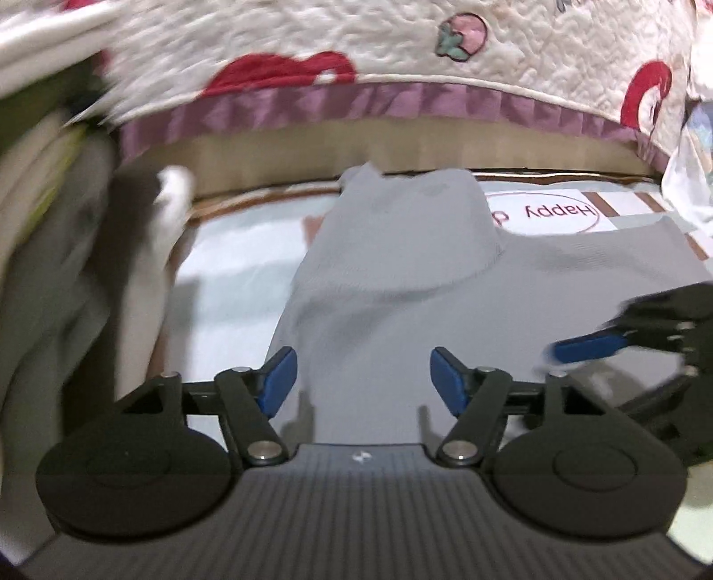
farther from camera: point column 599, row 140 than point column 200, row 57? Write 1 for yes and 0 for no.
1
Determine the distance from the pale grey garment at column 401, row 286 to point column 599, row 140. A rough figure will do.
460 millimeters
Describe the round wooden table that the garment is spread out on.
The garment isn't on a round wooden table; it's spread over a patterned cloth with stripes and printed words.
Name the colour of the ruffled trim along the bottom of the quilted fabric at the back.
The ruffled trim is a dusky purple.
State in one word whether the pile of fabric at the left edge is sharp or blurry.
Blurry
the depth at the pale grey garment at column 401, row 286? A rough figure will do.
268 millimeters
